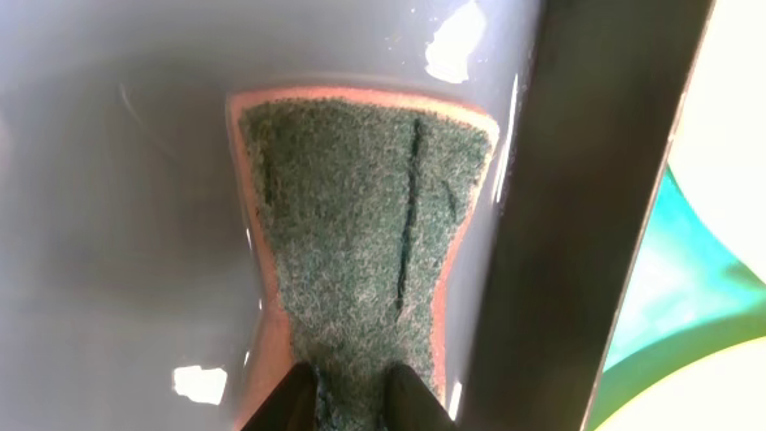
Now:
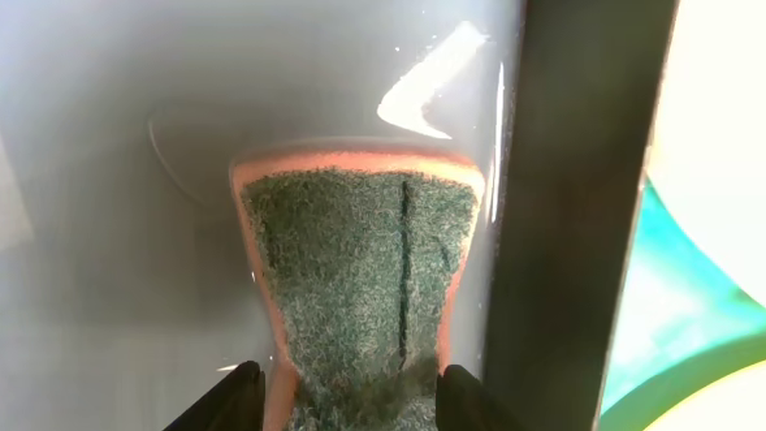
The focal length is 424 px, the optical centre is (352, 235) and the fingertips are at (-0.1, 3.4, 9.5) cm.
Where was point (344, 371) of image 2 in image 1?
[339, 320]
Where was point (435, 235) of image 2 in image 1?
[445, 179]
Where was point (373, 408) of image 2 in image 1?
[366, 359]
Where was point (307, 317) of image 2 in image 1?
[302, 261]
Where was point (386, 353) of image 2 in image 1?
[384, 303]
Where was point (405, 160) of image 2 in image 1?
[417, 99]
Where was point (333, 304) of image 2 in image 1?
[332, 247]
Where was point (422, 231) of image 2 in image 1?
[432, 173]
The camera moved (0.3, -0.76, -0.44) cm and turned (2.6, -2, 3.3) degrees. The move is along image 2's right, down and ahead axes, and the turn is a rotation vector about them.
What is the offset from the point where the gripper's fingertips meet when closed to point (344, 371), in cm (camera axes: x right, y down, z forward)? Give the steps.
Same point in image 1: (339, 320)
Lens distortion: small
With the camera's turn undone = (339, 320) rotated by (-2.6, 2, -3.3) degrees = (359, 340)
Shift in y = 340 − 371 = -31 px
Pixels from centre = 340 − 235 = 105 px
Depth = (focal length × move down − pixels from centre × move ahead) / shift = (424 × (-0.76) − 105 × (-0.44)) / (-31) = (-322.24 − (-46.2)) / (-31) = -276.04 / (-31) = 8.9 cm
Right of the camera = (x − centre x) × depth / focal length = (344 − 352) × 8.9 / 424 = -0.2 cm
Down from the camera = (y − centre y) × depth / focal length = (371 − 235) × 8.9 / 424 = 2.9 cm
From the fingertips = (right, down, depth) − fingertips = (-0.2, 2.9, 8.9) − (-0.1, 3.4, 9.5) = (-0.1, -0.5, -0.6) cm
Between the fingers? yes
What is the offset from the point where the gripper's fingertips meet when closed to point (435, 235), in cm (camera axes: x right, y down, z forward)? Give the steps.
Same point in image 1: (445, 179)
Lens distortion: small
With the camera's turn undone = (445, 179) rotated by (-2.6, 2, -3.3) degrees = (457, 192)
Shift in y = 192 − 235 = -43 px
Pixels from centre = 192 − 235 = -43 px
Depth = (focal length × move down − pixels from centre × move ahead) / shift = (424 × (-0.76) − (-43) × (-0.44)) / (-43) = (-322.24 − 18.92) / (-43) = -341.16 / (-43) = 7.9 cm
Right of the camera = (x − centre x) × depth / focal length = (435 − 352) × 7.9 / 424 = 1.5 cm
Down from the camera = (y − centre y) × depth / focal length = (235 − 235) × 7.9 / 424 = 0.0 cm
From the fingertips = (right, down, depth) − fingertips = (1.5, 0.0, 7.9) − (-0.1, 3.4, 9.5) = (1.6, -3.4, -1.6) cm
Between the fingers? no
